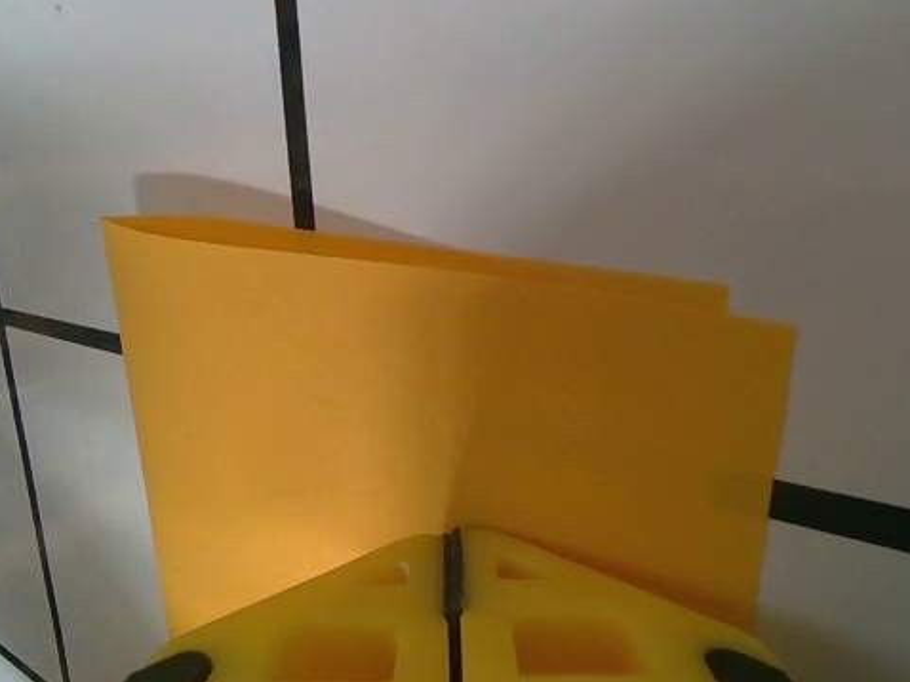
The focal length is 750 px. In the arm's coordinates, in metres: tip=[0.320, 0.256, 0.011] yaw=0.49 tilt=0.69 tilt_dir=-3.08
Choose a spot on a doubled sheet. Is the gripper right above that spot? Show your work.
Doubled sheet: pixel (440, 383)
Spot straight below the gripper: (465, 566)
Error right in the image ≈ 0.000 m
Error up in the image ≈ 0.025 m
Image right, in the arm's axes = (cos(yaw), sin(yaw)) = (cos(0.49), sin(0.49)) = (0.882, 0.471)
Image up, in the arm's axes = (-sin(yaw), cos(yaw)) = (-0.471, 0.882)
Move = error right * image right + error up * image up = 0.000 * (0.882, 0.471) + 0.025 * (-0.471, 0.882) = (-0.012, 0.022) m
New position = tip + move = (0.320, 0.256) + (-0.012, 0.022) = (0.308, 0.278) m
Length of the move = sqrt((-0.012)^2 + 0.022^2) = 0.025 m
Lined up (within 0.02 m)? 0.025 >= 0.02, so no
